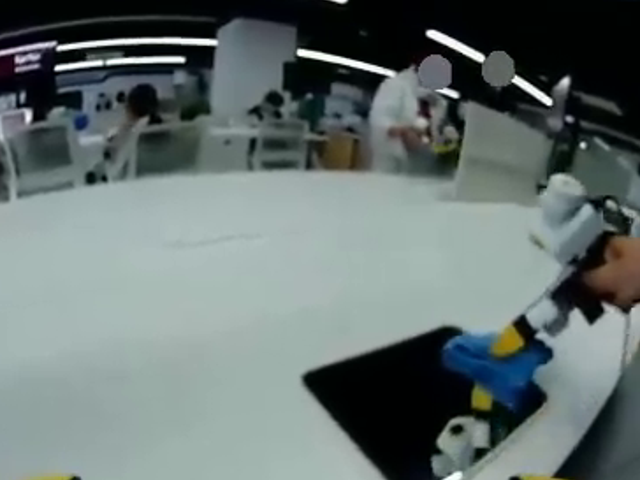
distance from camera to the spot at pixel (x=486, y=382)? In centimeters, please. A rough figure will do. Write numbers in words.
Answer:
thirty-four centimetres
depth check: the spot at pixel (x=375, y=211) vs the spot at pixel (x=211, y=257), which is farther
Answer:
the spot at pixel (x=375, y=211)
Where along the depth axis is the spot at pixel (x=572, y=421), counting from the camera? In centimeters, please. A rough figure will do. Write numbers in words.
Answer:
thirty centimetres
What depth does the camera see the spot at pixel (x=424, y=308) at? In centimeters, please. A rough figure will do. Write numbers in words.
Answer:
forty-nine centimetres
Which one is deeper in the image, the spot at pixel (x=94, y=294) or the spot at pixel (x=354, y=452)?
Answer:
the spot at pixel (x=94, y=294)
